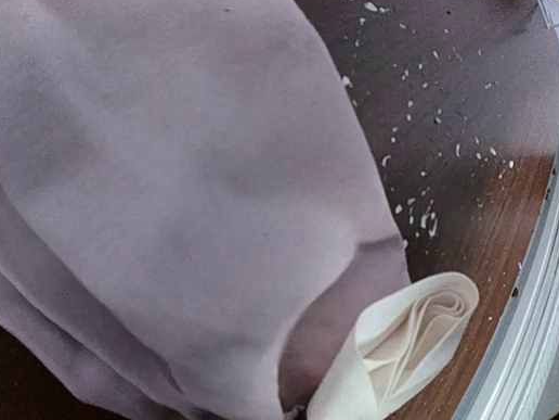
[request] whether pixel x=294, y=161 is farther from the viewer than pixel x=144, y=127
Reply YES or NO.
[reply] YES
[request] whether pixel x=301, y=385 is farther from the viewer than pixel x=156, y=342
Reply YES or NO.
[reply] YES
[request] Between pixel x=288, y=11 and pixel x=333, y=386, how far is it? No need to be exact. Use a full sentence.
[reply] Taking depth into account, pixel x=333, y=386 and pixel x=288, y=11 are 4 inches apart.
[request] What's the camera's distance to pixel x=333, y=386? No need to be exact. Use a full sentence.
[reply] The estimated depth of pixel x=333, y=386 from the camera is 3 inches.
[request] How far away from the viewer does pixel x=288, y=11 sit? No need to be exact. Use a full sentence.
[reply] Pixel x=288, y=11 has a depth from the camera of 3 inches.
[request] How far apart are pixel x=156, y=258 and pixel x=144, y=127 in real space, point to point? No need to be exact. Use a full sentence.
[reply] From pixel x=156, y=258 to pixel x=144, y=127 it is 1 inch.
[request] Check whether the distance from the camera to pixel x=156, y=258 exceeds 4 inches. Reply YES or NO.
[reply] NO
